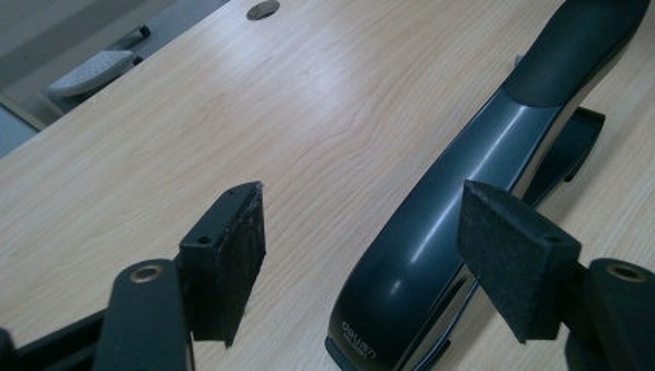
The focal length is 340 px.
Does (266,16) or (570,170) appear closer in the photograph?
(570,170)

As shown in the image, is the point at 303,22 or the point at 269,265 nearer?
the point at 269,265

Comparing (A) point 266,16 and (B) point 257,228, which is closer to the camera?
(B) point 257,228

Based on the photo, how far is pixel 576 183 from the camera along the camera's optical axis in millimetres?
215

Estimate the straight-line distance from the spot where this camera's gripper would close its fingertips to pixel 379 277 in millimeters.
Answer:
44

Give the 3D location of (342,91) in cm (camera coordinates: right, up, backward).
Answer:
(1.4, 9.0, -32.4)

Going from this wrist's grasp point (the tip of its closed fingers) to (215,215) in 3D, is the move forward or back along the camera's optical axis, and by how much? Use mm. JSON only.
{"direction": "back", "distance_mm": 32}

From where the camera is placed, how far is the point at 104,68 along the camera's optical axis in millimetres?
1596

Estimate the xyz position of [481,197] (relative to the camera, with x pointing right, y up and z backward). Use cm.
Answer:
(4.1, -0.3, -8.9)

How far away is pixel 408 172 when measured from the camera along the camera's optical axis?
25.3 centimetres

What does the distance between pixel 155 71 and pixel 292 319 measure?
38.3cm

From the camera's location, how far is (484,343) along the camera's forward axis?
18.0 cm

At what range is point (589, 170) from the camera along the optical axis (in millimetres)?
218

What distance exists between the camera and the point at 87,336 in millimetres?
61

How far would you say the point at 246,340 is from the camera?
0.214 meters

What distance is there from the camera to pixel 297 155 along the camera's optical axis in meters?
0.293

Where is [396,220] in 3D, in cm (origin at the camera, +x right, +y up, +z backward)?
(3.0, -1.6, -14.9)

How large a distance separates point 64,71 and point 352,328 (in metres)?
1.502

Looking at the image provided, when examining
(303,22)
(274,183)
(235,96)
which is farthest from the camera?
(303,22)

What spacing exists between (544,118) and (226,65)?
35.7cm

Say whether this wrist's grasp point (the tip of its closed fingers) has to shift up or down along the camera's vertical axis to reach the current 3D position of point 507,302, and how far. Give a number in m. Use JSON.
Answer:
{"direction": "down", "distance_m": 0.020}

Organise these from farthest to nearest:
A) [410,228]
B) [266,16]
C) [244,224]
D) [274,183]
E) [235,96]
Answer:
[266,16] → [235,96] → [274,183] → [410,228] → [244,224]

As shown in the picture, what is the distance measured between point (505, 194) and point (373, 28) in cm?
33.0

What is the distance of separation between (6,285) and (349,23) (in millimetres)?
423

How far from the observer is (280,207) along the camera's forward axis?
26.6 centimetres

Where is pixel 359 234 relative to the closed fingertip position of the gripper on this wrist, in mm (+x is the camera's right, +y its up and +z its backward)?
(12, -27, -122)

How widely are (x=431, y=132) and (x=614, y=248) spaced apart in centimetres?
13.7
